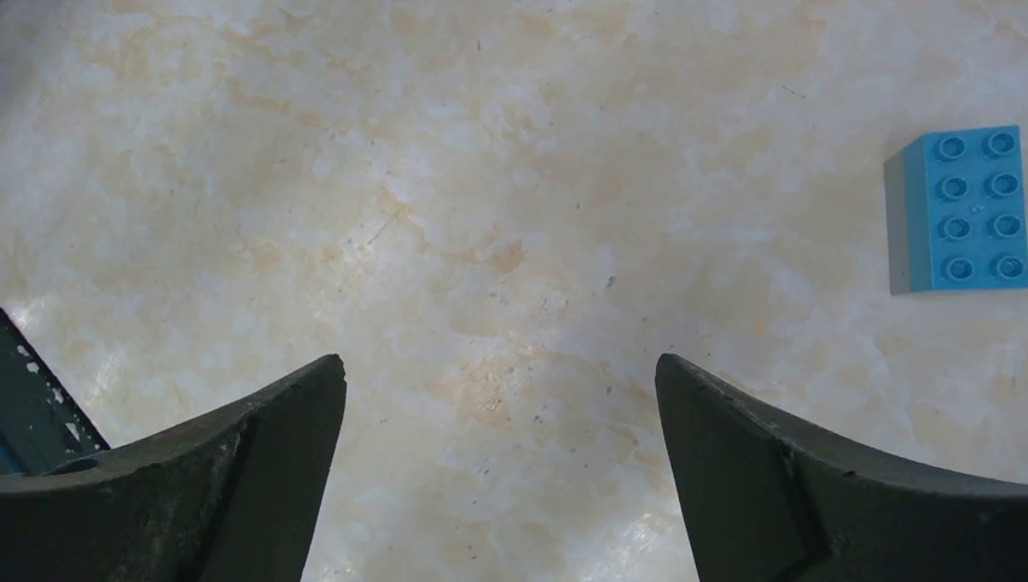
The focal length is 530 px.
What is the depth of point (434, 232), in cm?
30.3
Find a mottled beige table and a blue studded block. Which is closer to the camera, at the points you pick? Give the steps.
Mottled beige table: pixel (485, 218), depth ≈ 29.5 cm
Blue studded block: pixel (958, 210), depth ≈ 20.4 cm
Comparison: 20.4 < 29.5
Closer: blue studded block
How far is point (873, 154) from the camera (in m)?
0.247
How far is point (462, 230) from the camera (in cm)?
29.8
